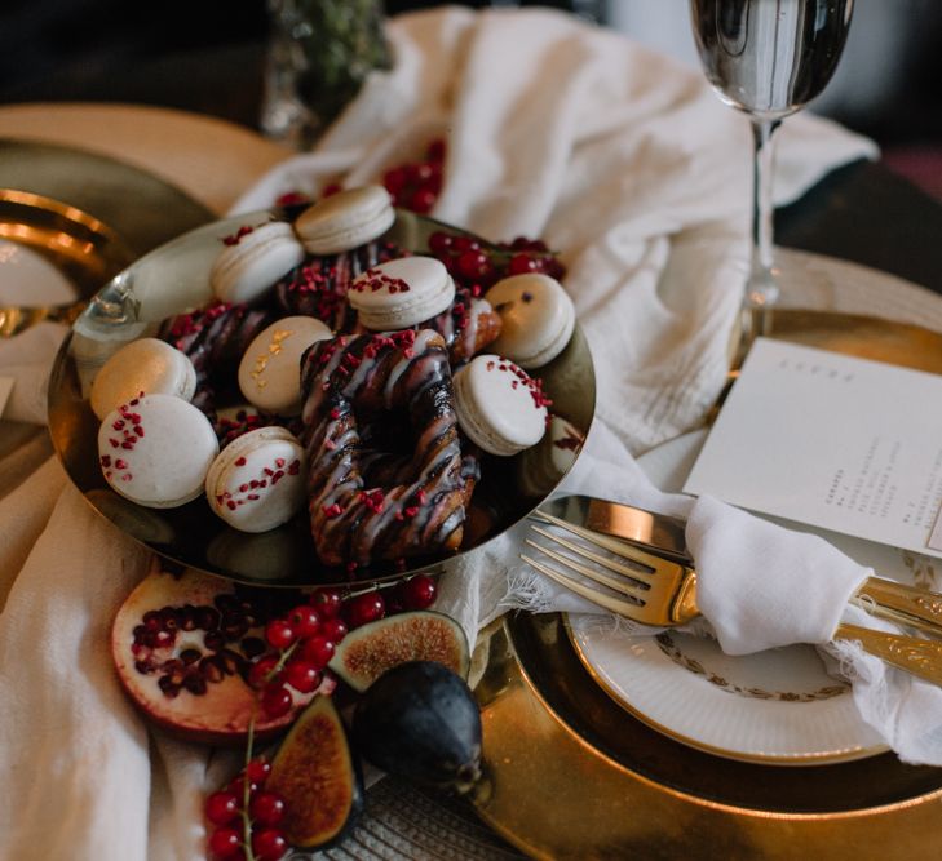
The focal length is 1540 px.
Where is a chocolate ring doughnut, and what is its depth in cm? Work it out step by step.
Position in the image: (363, 427)
Edges: (374, 334), (392, 559)
Apparent size = sqrt((392 - 374)**2 + (559 - 334)**2) = 226 px
Real size ~ 8.8 cm
Distance = focal length * real size / apparent size = 1540 * 8.8 / 226 = 60.0 cm
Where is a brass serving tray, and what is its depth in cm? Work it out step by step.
Position in the image: (292, 540)
Edges: (52, 381), (556, 482)
Apparent size = sqrt((556 - 52)**2 + (482 - 381)**2) = 514 px
Real size ~ 21.5 cm
Distance = focal length * real size / apparent size = 1540 * 21.5 / 514 = 64.4 cm
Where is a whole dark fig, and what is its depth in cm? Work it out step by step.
Position in the image: (421, 726)
Edges: (370, 686), (480, 775)
Apparent size = sqrt((480 - 370)**2 + (775 - 686)**2) = 141 px
Real size ~ 5.0 cm
Distance = focal length * real size / apparent size = 1540 * 5.0 / 141 = 54.6 cm
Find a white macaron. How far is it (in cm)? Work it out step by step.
Position in the image: (157, 451)
Edges: (98, 440), (212, 461)
Apparent size = sqrt((212 - 98)**2 + (461 - 440)**2) = 116 px
Real size ~ 4.6 cm
Distance = focal length * real size / apparent size = 1540 * 4.6 / 116 = 61.1 cm
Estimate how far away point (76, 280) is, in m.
0.774
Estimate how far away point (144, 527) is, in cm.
61.4
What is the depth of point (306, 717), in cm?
57.0
